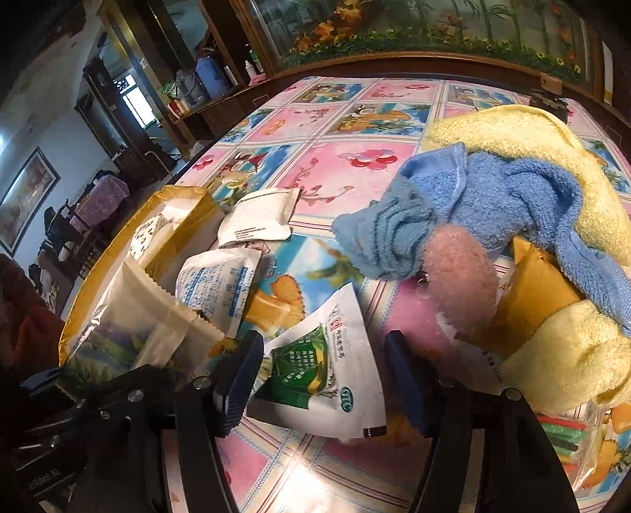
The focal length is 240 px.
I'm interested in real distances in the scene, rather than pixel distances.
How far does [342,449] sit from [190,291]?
136 millimetres

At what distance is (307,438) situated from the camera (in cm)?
10.6

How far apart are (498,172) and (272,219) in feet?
0.554

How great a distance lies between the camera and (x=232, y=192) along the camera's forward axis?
0.879 ft

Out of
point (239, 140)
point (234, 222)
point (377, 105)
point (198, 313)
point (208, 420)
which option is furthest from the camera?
point (239, 140)

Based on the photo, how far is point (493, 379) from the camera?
0.093m

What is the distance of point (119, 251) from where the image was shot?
26.9cm

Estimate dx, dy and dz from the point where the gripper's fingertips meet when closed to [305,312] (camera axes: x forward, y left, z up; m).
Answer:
(0.020, 0.011, 0.011)

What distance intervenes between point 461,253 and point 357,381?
0.231 feet

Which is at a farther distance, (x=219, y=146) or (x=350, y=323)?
(x=219, y=146)

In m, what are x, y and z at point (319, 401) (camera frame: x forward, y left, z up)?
(0.104, 0.001, -0.062)

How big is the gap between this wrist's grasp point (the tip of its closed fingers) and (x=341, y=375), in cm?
2.7

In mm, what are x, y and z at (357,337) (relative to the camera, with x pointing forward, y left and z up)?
(116, -18, -32)

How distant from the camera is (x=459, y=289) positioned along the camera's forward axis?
0.078 meters

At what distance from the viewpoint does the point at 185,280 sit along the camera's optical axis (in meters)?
0.161

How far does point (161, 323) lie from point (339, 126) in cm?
31.3

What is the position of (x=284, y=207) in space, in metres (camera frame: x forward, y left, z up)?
(0.205, 0.032, 0.056)

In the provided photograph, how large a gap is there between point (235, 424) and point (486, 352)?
0.400ft

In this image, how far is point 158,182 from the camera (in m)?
2.888

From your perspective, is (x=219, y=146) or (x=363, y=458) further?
(x=219, y=146)

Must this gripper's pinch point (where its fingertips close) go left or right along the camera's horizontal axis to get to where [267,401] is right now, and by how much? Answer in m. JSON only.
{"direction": "left", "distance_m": 0.030}

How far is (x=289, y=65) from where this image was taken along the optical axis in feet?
3.328

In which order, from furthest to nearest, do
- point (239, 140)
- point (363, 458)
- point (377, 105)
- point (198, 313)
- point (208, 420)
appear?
point (239, 140), point (377, 105), point (198, 313), point (363, 458), point (208, 420)

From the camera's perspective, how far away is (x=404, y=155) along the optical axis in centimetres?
21.1

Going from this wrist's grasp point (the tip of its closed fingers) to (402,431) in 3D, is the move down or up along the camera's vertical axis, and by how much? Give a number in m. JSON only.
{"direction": "down", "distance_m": 0.042}

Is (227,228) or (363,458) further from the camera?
(227,228)

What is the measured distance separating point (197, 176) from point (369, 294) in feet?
1.118
